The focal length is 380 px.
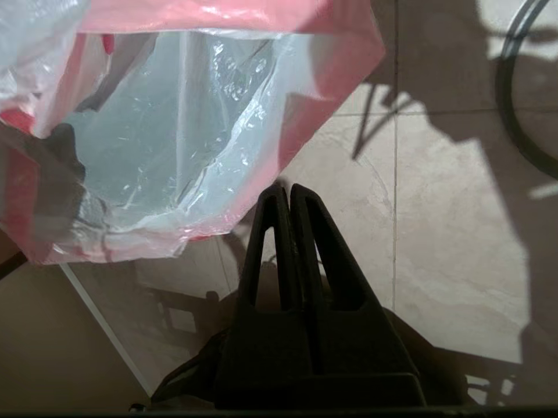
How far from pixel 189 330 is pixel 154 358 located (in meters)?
0.23

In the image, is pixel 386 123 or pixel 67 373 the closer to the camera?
pixel 386 123

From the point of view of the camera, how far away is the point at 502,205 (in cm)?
46.3

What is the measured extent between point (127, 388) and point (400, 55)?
111.2 cm

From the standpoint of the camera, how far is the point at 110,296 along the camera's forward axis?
2.998ft

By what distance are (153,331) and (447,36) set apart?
881 millimetres

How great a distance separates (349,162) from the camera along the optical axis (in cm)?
50.6

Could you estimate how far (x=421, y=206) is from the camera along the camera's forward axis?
1.649ft

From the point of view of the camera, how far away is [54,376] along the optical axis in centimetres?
88.1

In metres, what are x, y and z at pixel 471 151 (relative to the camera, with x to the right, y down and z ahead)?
(0.224, -0.067, 0.445)

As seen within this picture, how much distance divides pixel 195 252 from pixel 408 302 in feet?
1.27

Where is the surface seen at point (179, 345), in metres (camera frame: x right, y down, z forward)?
(-0.249, 0.342, 0.916)

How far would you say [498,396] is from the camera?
0.62 m

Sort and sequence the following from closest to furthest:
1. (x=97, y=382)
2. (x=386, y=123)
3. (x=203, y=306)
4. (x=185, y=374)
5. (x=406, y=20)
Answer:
(x=406, y=20) < (x=386, y=123) < (x=185, y=374) < (x=203, y=306) < (x=97, y=382)

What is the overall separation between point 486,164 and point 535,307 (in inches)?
8.81

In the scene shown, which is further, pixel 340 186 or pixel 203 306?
pixel 203 306

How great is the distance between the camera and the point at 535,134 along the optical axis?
41.2 cm

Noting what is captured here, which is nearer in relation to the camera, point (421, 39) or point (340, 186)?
point (421, 39)

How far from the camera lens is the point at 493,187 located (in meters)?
0.46

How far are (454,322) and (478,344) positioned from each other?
0.05 metres

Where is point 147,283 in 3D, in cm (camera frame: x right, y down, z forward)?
(-29.6, 16.7, 82.5)

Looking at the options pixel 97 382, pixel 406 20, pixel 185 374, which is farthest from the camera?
pixel 97 382

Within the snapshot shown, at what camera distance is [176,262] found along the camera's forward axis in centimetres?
75.4
